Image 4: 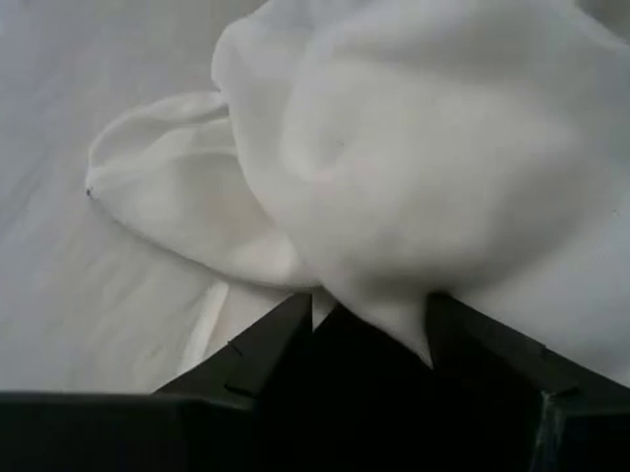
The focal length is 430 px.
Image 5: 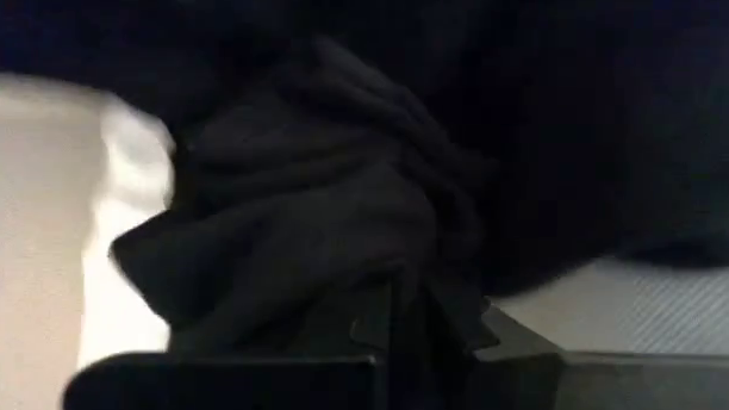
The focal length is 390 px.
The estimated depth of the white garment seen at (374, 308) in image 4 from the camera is five inches.
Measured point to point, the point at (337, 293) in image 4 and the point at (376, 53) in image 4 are three inches apart.
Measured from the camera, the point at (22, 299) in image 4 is five inches away.
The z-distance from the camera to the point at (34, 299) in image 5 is nine inches.
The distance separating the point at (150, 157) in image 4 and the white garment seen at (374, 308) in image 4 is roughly four inches.
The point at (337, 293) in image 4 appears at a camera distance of five inches.
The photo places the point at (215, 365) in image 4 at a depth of three inches.
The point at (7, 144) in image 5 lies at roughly nine inches from the camera.
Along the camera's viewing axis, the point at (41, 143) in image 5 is nine inches out.
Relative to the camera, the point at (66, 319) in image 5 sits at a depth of nine inches.
